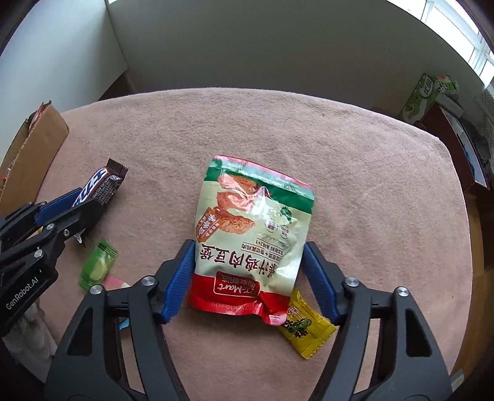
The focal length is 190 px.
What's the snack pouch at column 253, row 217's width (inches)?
It measures about 2.4 in.
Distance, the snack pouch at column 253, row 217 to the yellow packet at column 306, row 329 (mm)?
The distance is about 76 mm.
